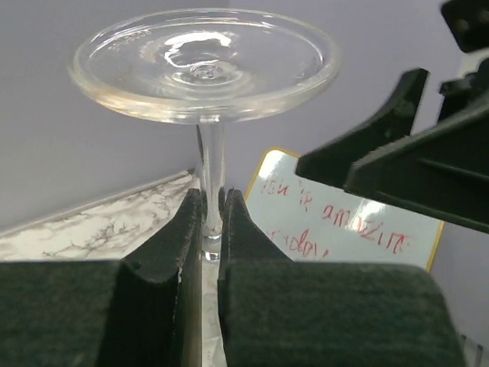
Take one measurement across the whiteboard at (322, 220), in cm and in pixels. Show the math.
Real size ≈ 34.9 cm
Endpoints: (249, 186), (429, 269)
Apparent size = √((429 - 249)² + (269 - 186)²) = 198 px
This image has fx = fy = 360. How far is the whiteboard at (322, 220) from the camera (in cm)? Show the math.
Distance = focal length · real size / apparent size = 360 · 34.9 / 198 = 63.5 cm
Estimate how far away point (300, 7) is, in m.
0.759
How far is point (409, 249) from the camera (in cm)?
62.6
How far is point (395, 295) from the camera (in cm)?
3.2
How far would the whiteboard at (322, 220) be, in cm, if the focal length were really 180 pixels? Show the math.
Distance = focal length · real size / apparent size = 180 · 34.9 / 198 = 31.7 cm
